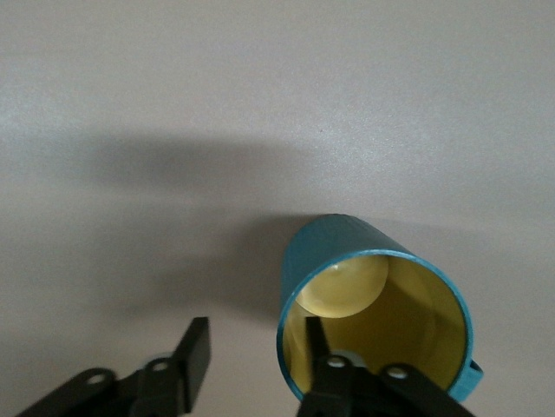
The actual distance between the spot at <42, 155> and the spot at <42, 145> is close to 0.7 cm.
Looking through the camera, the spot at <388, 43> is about 20.8 cm away.
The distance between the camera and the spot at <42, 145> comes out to 21.7 cm.
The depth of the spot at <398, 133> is 21.7 cm.
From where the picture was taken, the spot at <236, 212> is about 22.5 cm away.
